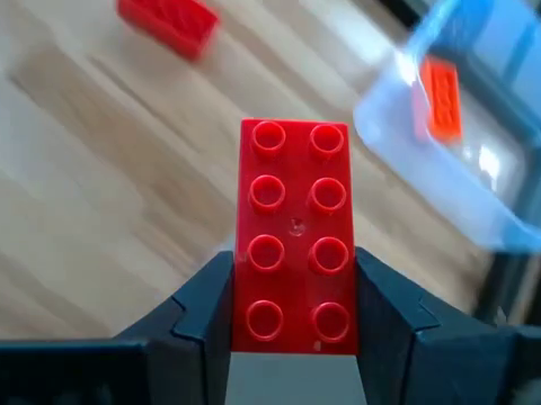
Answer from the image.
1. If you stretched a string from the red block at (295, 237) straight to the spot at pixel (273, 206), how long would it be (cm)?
1.0 centimetres.
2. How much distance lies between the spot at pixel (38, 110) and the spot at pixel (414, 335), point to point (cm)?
24.5 centimetres.
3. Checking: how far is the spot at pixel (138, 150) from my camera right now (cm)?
23.9 centimetres.
